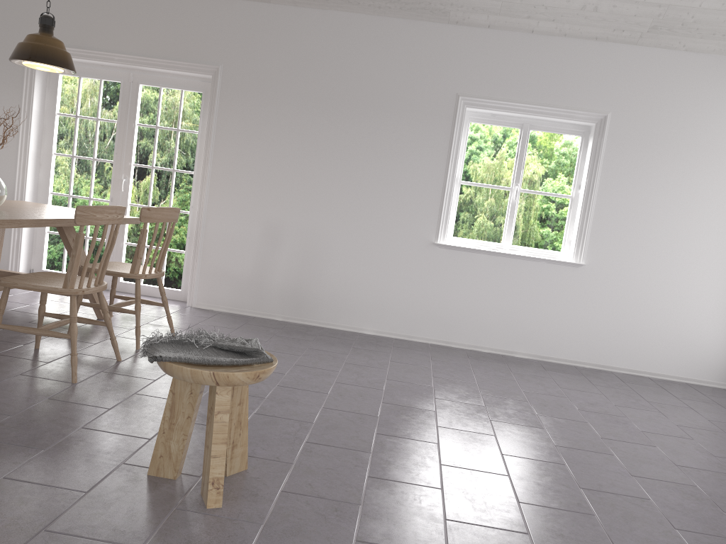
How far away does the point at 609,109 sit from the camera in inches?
200

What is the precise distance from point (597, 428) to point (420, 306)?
203 cm

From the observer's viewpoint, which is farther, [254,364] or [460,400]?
[460,400]

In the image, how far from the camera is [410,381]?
4.07 metres

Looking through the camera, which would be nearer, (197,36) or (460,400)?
(460,400)

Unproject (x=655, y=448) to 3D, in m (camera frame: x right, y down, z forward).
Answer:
(1.59, 0.96, 3.41)

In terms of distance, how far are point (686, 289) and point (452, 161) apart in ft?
7.16

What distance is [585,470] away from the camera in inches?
116

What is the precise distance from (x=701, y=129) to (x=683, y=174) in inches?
14.8

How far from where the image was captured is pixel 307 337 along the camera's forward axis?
195 inches

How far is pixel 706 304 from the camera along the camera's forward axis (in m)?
5.15

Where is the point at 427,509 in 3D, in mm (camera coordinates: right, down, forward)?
(238, 881, 2330)

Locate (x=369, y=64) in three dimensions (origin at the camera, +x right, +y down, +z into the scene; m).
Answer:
(0.06, -1.72, 5.21)

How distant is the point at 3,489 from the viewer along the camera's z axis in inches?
81.2

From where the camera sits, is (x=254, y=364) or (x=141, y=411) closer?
(x=254, y=364)

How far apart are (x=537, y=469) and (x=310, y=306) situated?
2.92 metres

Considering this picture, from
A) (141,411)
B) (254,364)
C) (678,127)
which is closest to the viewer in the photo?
(254,364)

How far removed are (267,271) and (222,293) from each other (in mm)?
446

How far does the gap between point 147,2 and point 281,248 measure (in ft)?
7.76

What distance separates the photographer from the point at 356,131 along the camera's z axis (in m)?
5.27

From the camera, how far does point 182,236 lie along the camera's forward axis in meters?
5.70

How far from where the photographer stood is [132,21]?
5.35m

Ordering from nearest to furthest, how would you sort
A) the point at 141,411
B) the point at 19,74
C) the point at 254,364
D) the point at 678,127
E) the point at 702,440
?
the point at 254,364 < the point at 141,411 < the point at 702,440 < the point at 678,127 < the point at 19,74
